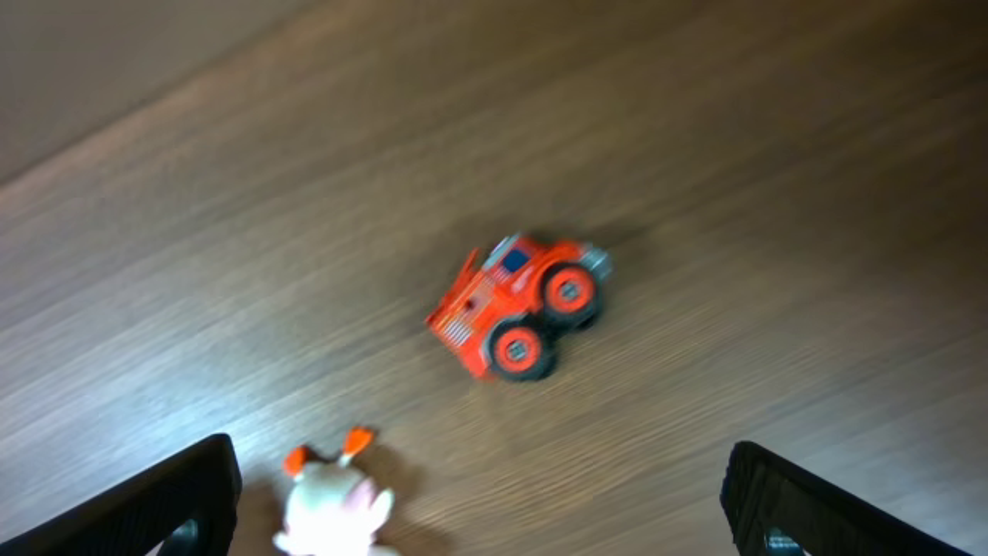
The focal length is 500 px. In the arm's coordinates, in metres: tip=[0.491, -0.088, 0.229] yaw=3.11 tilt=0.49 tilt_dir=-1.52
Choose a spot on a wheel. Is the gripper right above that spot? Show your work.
Wheel: pixel (519, 346)
Where the gripper would land: (504, 358)
Offset right in the image ≈ 0.008 m
Offset up in the image ≈ 0.006 m
Image right, in the arm's axes = (cos(yaw), sin(yaw)) = (cos(3.11), sin(3.11)) = (-1.000, 0.032)
Image up, in the arm's axes = (-sin(yaw), cos(yaw)) = (-0.032, -1.000)
Move = offset right · image right + offset up · image up = 0.008 · (-1.000, 0.032) + 0.006 · (-0.032, -1.000) = (-0.008, -0.006) m
New position = tip + move = (0.491, -0.088) + (-0.008, -0.006) = (0.483, -0.094) m
Length of the move = √((-0.008)² + (-0.006)²) = 0.010 m
Lined up (within 0.02 m)? 0.010 < 0.02, so yes
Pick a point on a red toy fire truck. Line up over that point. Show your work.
Red toy fire truck: pixel (519, 300)
Where the gripper would land: (504, 358)
Offset right in the image ≈ 0.008 m
Offset up in the image ≈ 0.033 m
Image right, in the arm's axes = (cos(yaw), sin(yaw)) = (cos(3.11), sin(3.11)) = (-1.000, 0.032)
Image up, in the arm's axes = (-sin(yaw), cos(yaw)) = (-0.032, -1.000)
Move = offset right · image right + offset up · image up = 0.008 · (-1.000, 0.032) + 0.033 · (-0.032, -1.000) = (-0.009, -0.033) m
New position = tip + move = (0.491, -0.088) + (-0.009, -0.033) = (0.482, -0.121) m
Length of the move = √((-0.009)² + (-0.033)²) = 0.034 m
Lined up before the move (within 0.02 m)? 0.034 ≥ 0.02, so no
